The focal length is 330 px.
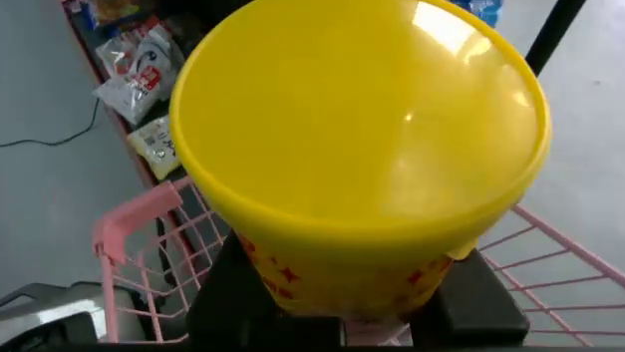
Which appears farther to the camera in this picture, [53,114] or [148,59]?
[53,114]

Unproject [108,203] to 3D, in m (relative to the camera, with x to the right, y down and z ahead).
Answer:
(-0.717, 0.098, 1.128)

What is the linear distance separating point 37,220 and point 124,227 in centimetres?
111.8

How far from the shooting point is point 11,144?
4.155 feet

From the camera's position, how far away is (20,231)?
42.26 inches

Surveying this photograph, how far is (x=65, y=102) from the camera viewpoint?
1352 millimetres

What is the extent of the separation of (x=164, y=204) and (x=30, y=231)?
1124 millimetres

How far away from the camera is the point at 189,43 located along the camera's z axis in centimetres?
76.5

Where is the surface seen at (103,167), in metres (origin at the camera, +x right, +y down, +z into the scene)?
(-0.786, -0.034, 1.207)

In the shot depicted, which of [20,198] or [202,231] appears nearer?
[202,231]

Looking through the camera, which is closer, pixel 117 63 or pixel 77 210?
pixel 117 63

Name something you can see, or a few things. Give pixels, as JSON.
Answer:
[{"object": "yellow lid", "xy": [361, 126]}]

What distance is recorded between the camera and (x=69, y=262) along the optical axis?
3.332ft

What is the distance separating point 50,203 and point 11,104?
57.6 cm

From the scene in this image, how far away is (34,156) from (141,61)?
92.8 cm

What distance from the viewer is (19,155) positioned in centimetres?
123.9

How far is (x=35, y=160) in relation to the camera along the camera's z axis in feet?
4.02

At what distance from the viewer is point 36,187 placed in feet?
3.82
